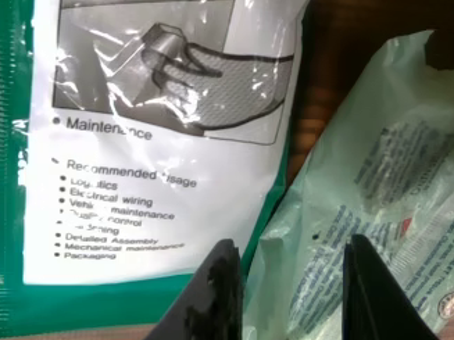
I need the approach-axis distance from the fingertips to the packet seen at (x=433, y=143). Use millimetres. approximately 23 mm
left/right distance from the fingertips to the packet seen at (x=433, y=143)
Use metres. right 0.035 m
